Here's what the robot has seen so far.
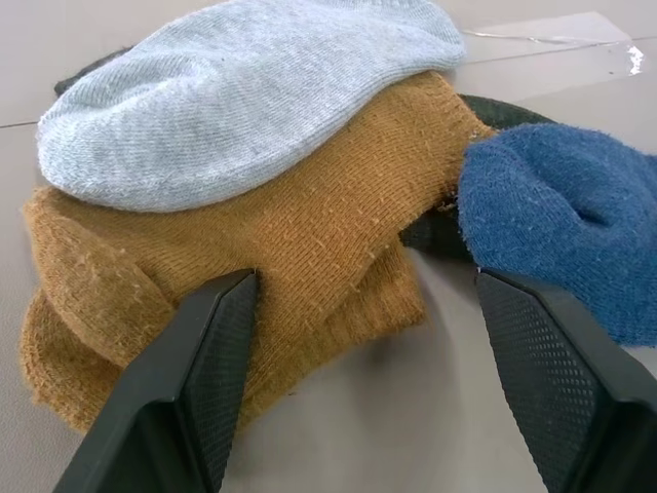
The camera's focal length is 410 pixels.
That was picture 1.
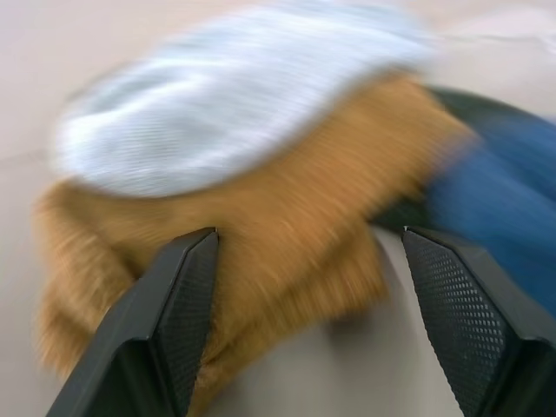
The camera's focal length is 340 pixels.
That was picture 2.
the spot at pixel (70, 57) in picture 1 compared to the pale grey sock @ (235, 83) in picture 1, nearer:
The pale grey sock @ (235, 83) in picture 1
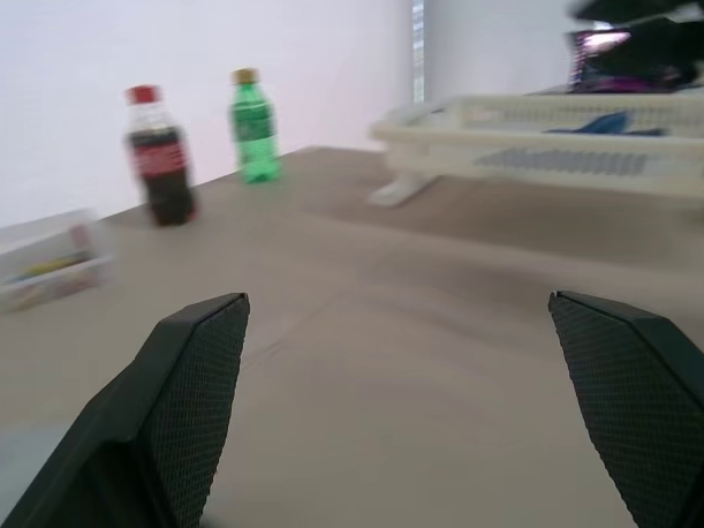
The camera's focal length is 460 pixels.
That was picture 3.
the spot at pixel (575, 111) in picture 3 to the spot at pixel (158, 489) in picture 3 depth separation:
0.499 m
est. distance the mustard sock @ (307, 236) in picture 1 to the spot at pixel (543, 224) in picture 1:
0.062 m
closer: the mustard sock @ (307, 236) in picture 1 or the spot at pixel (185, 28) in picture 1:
The mustard sock @ (307, 236) in picture 1
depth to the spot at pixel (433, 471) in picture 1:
0.092 m
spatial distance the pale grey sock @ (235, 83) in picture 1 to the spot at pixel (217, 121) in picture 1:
0.016 m
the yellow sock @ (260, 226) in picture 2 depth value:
0.097 m
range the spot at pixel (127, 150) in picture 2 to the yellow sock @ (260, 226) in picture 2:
0.045 m
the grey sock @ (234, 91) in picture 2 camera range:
0.116 m
